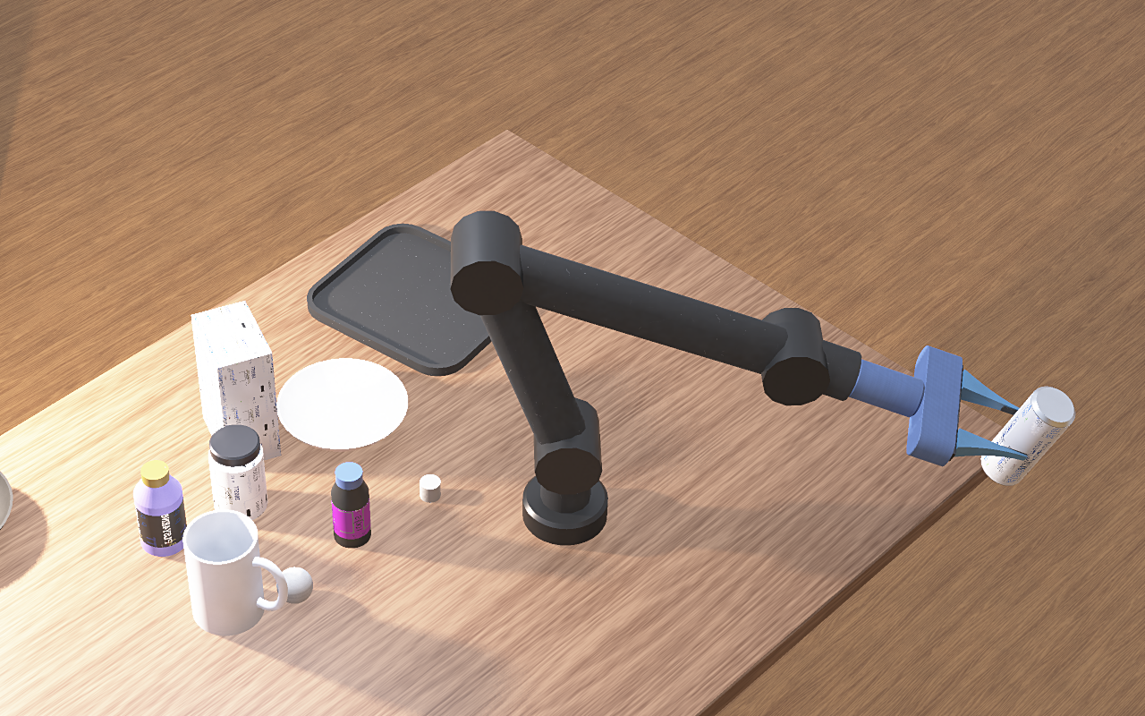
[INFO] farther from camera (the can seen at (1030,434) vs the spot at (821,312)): spot at (821,312)
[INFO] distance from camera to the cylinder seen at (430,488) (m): 2.53
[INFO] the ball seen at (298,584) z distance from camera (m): 2.41
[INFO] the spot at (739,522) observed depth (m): 2.54
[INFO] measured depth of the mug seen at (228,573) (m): 2.33
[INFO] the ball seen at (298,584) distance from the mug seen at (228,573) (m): 0.10
